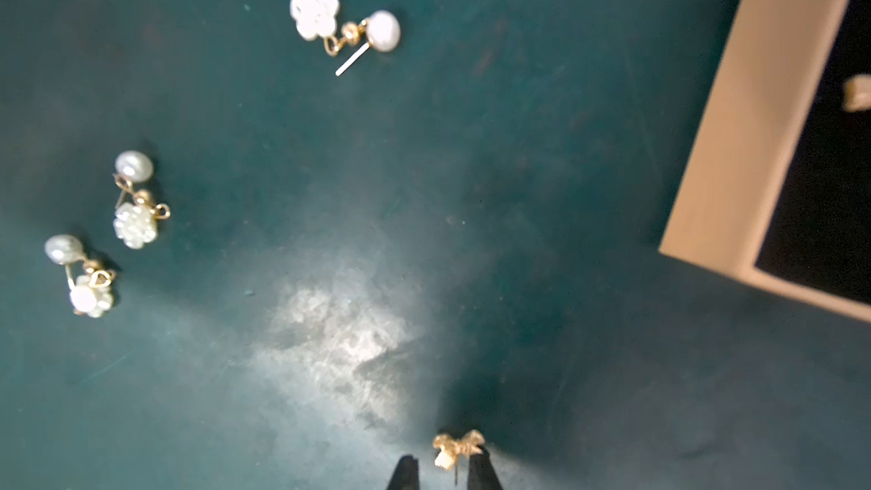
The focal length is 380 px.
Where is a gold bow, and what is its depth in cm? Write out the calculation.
Location: (449, 448)
Edges: (440, 466), (469, 431)
Apparent size = √((469 - 440)² + (466 - 431)²) = 45 px
Actual size ≈ 1.3 cm
Distance from the camera = focal length × actual size / apparent size = 380 × 1.3 / 45 = 11.0 cm
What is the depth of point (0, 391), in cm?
13.6
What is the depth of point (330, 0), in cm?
10.0
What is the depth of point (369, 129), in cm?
10.5
